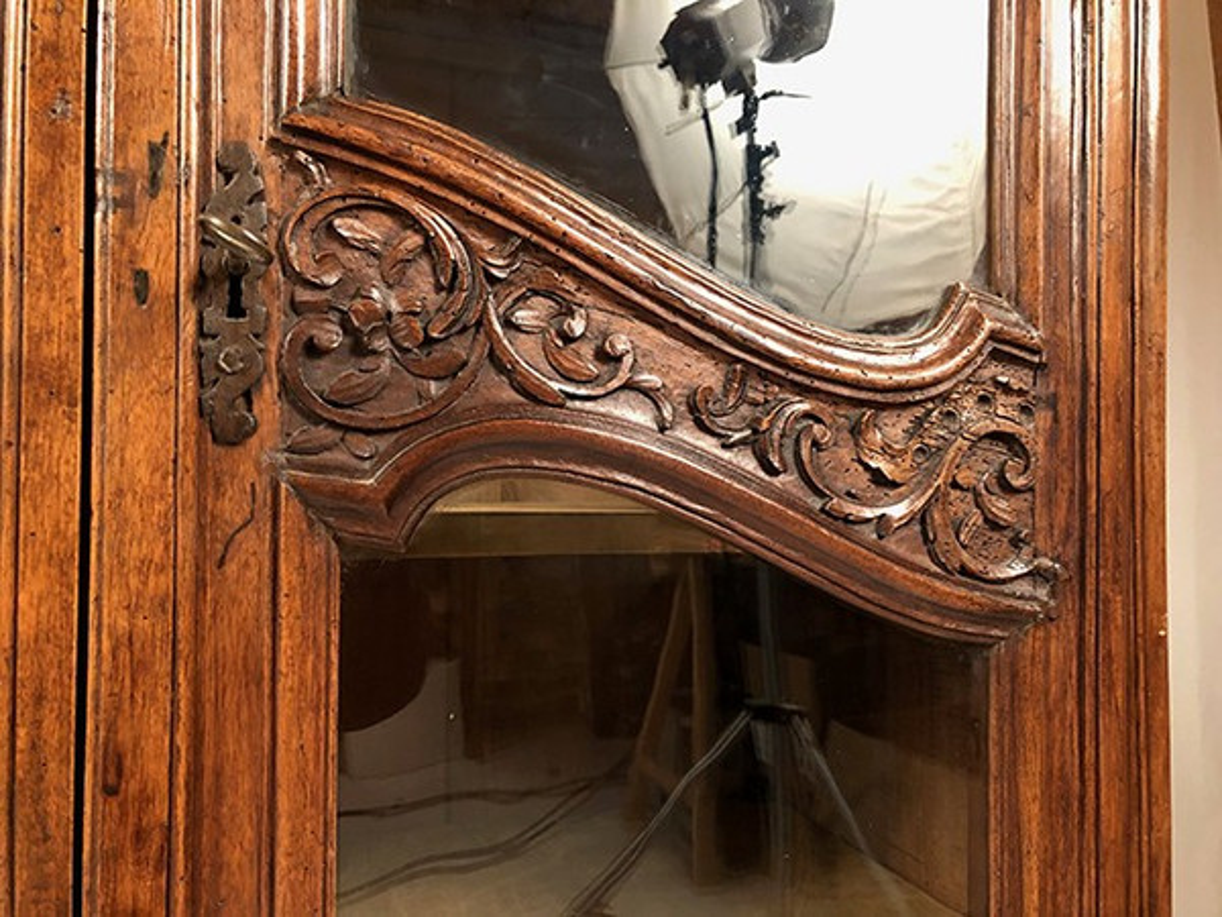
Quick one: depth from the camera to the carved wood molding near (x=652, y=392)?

84.0 centimetres.

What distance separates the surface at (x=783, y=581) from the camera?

86.5 centimetres.

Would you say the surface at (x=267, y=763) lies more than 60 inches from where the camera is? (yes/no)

No.

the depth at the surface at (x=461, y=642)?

82.0 centimetres.

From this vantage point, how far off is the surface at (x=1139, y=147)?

91.9 centimetres.

